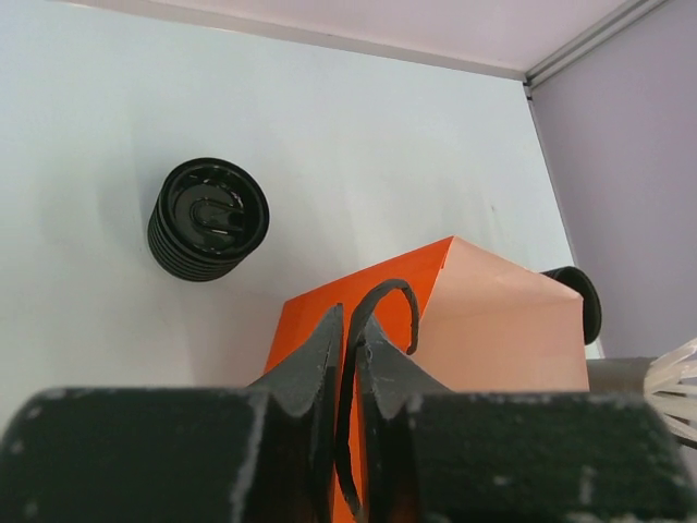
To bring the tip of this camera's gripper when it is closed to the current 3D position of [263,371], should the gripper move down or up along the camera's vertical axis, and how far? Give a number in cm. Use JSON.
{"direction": "down", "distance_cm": 8.9}

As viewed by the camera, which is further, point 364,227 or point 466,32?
point 466,32

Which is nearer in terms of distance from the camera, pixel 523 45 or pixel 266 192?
pixel 266 192

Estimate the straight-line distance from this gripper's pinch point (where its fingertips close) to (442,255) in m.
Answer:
0.103

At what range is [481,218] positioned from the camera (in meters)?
0.641

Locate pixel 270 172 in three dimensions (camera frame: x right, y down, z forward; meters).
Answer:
(-0.092, -0.104, 0.479)

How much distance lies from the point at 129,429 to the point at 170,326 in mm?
392

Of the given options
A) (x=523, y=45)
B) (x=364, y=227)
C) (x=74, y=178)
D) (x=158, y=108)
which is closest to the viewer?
(x=74, y=178)

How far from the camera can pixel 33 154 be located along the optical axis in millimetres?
366

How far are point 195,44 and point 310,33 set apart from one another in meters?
0.162

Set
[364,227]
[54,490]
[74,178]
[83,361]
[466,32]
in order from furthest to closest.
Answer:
[466,32] > [364,227] > [74,178] > [83,361] > [54,490]

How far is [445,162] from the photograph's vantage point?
62.8 cm

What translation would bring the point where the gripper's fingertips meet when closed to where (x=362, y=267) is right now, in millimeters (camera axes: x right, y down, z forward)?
(14, -14, 363)

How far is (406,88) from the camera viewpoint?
0.623 m

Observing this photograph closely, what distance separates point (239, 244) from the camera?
1.197 ft

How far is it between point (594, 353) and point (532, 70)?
54.0 centimetres

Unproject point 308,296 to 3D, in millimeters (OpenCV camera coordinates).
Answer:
(-40, 30, 393)

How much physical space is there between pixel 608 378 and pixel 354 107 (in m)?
0.473

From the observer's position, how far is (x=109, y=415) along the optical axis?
1.31 inches

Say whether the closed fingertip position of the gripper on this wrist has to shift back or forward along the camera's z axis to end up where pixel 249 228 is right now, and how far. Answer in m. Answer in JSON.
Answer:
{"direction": "forward", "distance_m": 0.222}

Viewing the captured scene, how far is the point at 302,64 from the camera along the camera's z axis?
53.6cm

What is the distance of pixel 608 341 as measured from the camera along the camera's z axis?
0.776 metres

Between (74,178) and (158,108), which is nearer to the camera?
(74,178)

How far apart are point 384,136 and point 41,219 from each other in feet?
1.320

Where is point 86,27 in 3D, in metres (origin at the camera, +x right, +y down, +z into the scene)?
(-0.261, -0.232, 0.413)

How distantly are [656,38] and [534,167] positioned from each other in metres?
0.254

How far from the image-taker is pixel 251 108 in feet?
1.589
